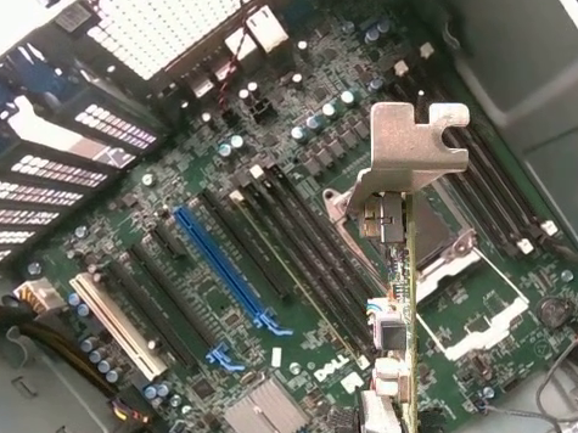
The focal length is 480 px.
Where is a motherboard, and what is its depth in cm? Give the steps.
Pixel: (222, 286)
Opposite edges: (186, 122), (473, 415)
Size in the image = √((473 − 186)² + (415 − 122)²) = 410 px
Physical size ≈ 28.9 cm
Depth = focal length × physical size / size in the image = 480 × 28.9 / 410 = 33.8 cm
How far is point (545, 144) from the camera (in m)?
0.29
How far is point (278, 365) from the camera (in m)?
0.34
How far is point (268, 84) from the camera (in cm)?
32.1
